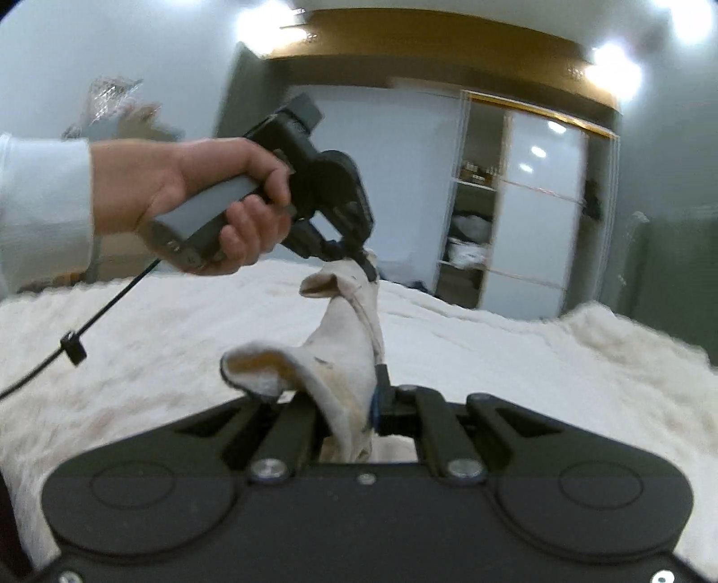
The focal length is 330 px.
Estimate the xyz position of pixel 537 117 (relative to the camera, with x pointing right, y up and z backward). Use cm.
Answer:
(143.3, 159.2, -221.4)

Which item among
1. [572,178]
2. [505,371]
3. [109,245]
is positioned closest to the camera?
[505,371]

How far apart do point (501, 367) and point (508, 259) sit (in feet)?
5.779

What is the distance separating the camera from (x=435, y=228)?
2639 millimetres

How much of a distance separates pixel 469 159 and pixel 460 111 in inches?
18.74

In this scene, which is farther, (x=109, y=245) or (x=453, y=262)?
(x=453, y=262)

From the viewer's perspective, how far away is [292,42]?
249.7cm

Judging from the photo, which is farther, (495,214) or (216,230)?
(495,214)

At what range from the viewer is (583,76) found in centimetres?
201.9

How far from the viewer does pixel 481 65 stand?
2.238 metres

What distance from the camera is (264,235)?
256 millimetres

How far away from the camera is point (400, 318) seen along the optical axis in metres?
1.185

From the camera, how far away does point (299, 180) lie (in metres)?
0.279

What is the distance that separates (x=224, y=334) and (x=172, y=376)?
0.775ft

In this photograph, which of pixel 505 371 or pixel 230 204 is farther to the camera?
pixel 505 371

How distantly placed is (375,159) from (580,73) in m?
2.168

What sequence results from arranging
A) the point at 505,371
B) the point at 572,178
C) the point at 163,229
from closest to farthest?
the point at 163,229 < the point at 505,371 < the point at 572,178

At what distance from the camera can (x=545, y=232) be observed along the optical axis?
228.2cm

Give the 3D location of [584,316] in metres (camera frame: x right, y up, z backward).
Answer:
(1.060, -0.045, -1.381)

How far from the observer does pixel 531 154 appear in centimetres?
225.0

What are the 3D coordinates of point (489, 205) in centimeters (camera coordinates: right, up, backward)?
(97.5, 81.2, -245.3)

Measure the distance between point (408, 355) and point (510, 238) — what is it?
192.1 centimetres

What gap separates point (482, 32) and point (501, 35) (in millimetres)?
181
